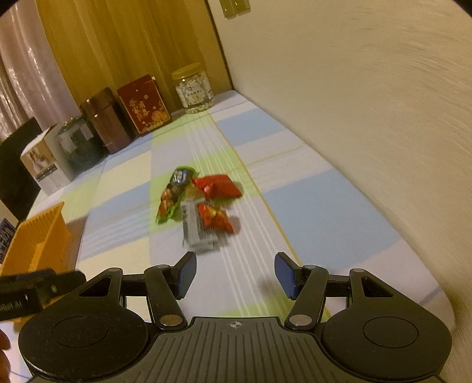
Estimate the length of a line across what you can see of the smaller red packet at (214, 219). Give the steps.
Physical size ≈ 2.2 cm
Opposite edges: (212, 227), (219, 209)
Size in pixels = √((219 − 212)² + (227 − 209)²) = 19 px
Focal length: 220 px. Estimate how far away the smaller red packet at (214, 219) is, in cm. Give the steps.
Distance from the camera = focal length × physical size / size in pixels = 220 × 2.2 / 19 = 25.5 cm
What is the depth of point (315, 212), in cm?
26.0
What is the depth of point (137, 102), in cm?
52.9
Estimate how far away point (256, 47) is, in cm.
36.4
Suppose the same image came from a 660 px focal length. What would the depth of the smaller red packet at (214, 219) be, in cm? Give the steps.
Distance from the camera = focal length × physical size / size in pixels = 660 × 2.2 / 19 = 76.4 cm
